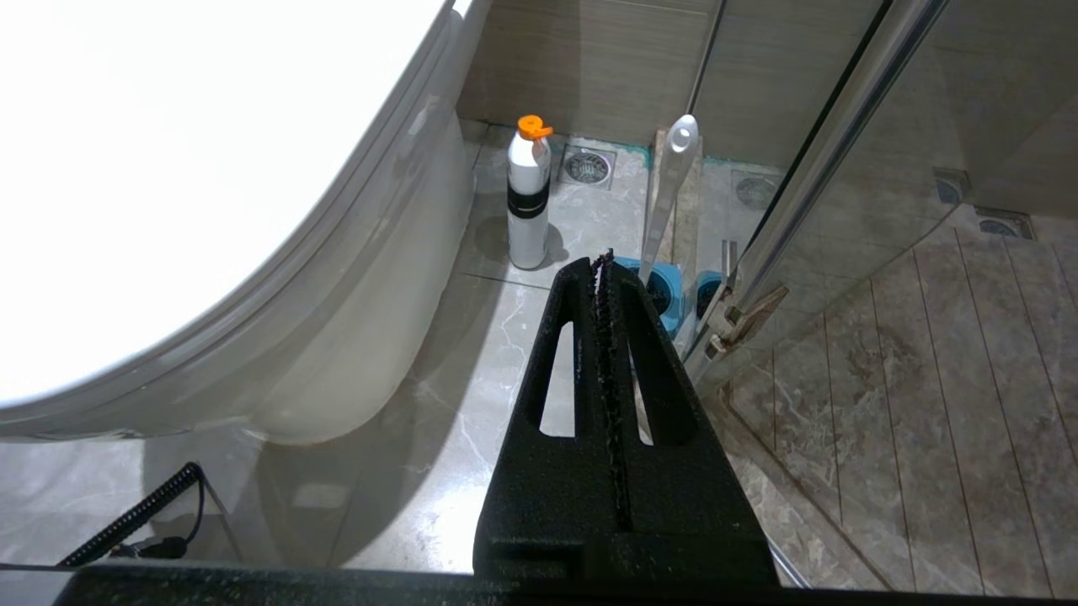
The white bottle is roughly 5.1 centimetres across.
